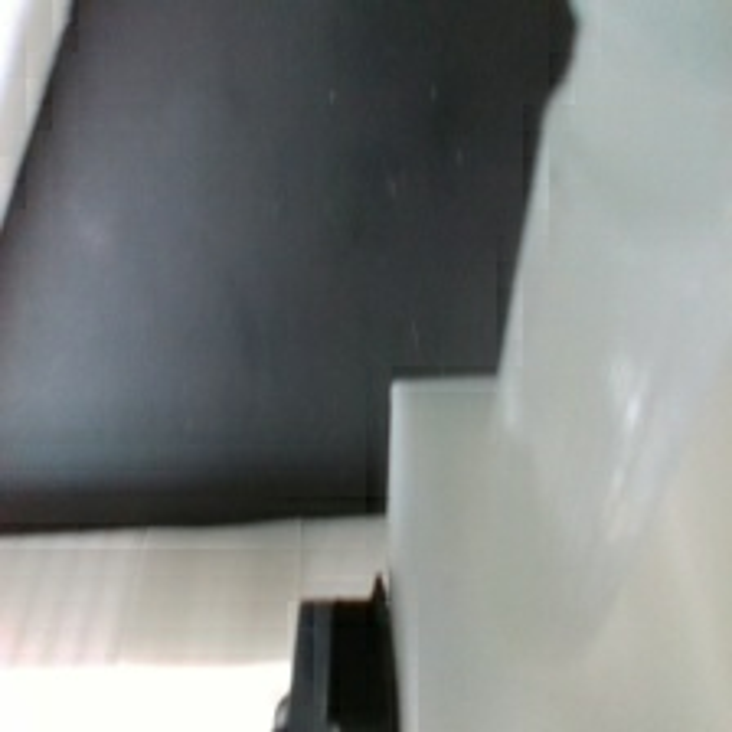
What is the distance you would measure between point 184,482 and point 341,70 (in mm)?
90

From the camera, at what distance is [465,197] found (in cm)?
12.1

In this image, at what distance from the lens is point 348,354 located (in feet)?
0.459

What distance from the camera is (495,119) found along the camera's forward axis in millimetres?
114

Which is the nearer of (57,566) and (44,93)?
(44,93)

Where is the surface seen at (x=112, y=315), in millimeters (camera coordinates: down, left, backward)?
(-7, 67, -134)

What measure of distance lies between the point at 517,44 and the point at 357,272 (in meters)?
0.047

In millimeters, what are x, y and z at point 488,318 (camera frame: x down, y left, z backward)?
(-6, -29, -126)

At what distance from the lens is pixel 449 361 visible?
0.139m

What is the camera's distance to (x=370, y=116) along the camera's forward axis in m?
0.113

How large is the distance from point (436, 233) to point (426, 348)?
0.021m

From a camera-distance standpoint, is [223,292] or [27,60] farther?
[223,292]

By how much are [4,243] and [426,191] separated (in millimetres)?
102

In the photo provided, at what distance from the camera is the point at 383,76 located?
11.0 cm

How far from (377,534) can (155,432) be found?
0.067 meters

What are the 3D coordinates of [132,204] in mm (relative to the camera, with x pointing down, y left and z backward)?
(-21, 56, -121)

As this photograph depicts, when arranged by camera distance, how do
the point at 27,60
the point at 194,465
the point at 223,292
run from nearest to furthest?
the point at 27,60 < the point at 223,292 < the point at 194,465

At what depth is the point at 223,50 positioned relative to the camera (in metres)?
0.107

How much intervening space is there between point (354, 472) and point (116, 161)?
3.07 inches

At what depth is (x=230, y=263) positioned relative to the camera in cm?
12.8

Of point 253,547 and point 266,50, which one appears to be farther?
point 253,547

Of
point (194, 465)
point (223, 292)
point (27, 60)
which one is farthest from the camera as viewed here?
point (194, 465)

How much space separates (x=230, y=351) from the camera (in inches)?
5.48
